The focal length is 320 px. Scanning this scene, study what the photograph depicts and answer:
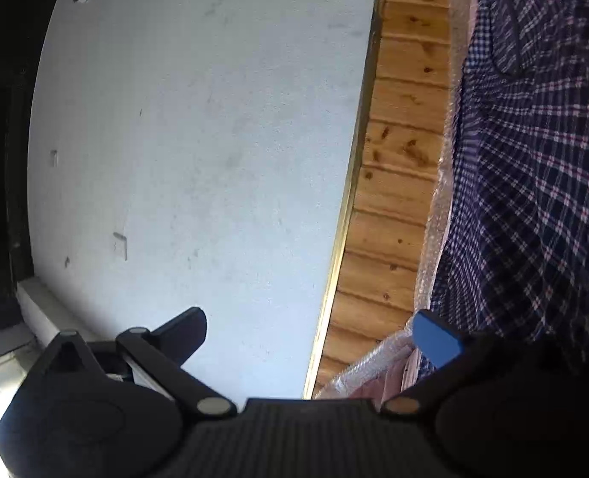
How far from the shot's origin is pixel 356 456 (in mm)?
46

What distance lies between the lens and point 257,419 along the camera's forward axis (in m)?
0.056

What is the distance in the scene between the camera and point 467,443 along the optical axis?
0.144 ft

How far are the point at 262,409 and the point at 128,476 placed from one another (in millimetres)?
31

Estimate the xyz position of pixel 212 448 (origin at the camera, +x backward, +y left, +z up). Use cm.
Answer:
(-4.8, 1.5, -3.7)

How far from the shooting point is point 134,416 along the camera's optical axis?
0.052m

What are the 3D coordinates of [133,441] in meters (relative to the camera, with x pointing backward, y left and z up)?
(-0.046, 0.031, -0.037)

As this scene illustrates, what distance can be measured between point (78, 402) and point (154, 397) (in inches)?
0.74

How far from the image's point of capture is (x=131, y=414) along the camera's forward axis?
53 mm

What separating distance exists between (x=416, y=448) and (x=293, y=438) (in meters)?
0.023

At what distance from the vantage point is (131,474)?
0.038 m

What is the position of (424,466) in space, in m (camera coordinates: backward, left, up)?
(-0.041, -0.022, -0.039)

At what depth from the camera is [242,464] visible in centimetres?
4.4

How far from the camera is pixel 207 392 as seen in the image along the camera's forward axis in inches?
2.64

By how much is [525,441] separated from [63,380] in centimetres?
10.3

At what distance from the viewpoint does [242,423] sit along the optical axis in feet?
0.179

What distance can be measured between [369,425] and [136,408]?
1.88 inches
